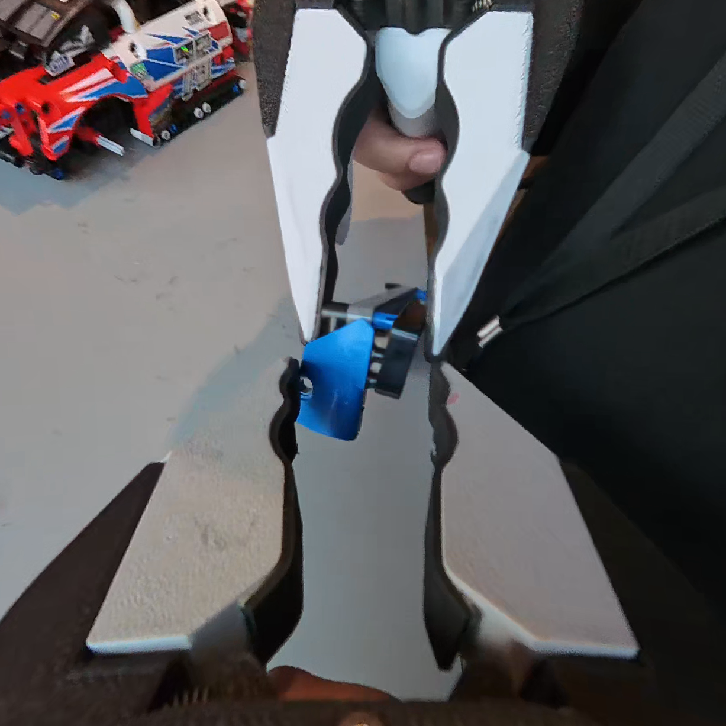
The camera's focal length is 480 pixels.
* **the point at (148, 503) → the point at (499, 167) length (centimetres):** 12.6
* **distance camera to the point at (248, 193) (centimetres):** 31.2
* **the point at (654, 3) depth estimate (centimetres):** 18.3
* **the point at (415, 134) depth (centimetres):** 20.0
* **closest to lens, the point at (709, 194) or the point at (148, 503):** point at (148, 503)
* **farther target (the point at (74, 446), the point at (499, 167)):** point at (74, 446)
